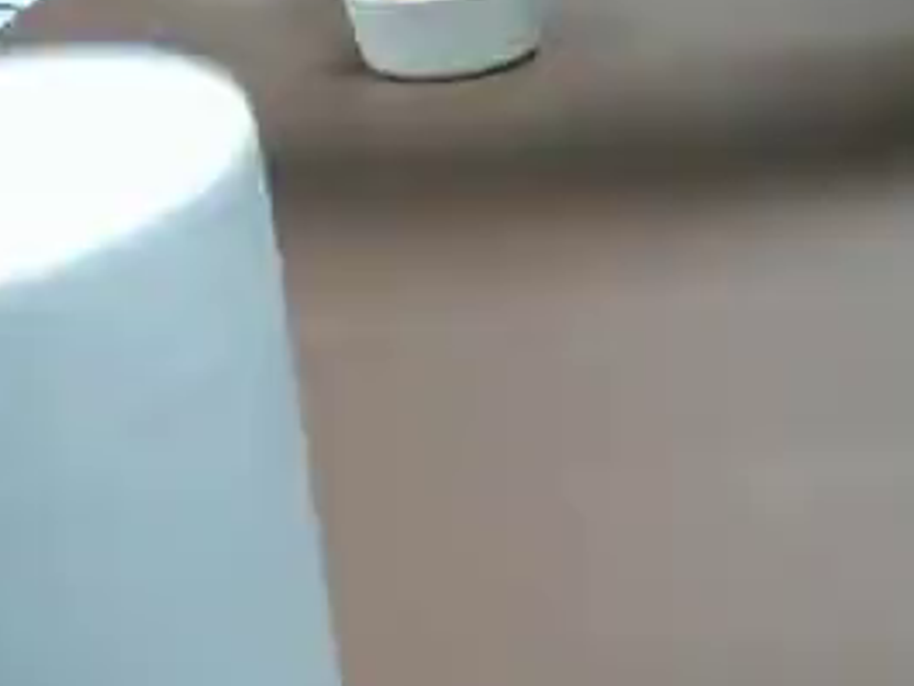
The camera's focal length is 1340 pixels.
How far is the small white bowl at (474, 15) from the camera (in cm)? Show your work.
True size ≈ 10.3 cm
Edge pixels: (350, 12), (543, 12)
Apparent size = 543 − 350 = 193 px
Distance = focal length × true size / apparent size = 1340 × 10.3 / 193 = 71.5 cm
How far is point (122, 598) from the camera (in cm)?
10.5
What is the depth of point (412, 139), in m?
0.643
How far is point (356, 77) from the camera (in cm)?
75.0
